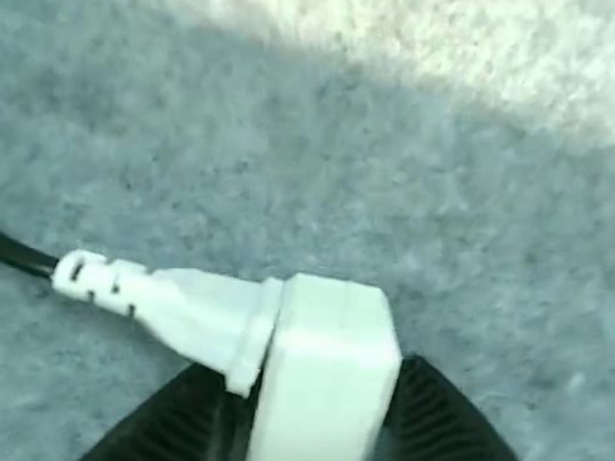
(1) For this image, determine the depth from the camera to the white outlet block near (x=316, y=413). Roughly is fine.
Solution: Approximately 4 inches
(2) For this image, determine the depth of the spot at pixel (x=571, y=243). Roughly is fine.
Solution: Approximately 4 inches
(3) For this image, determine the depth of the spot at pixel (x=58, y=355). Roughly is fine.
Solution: Approximately 5 inches
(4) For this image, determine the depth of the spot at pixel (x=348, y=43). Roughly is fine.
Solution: Approximately 4 inches
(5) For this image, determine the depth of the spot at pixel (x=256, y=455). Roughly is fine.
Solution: Approximately 4 inches
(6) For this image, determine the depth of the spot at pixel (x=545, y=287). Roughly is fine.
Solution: Approximately 4 inches
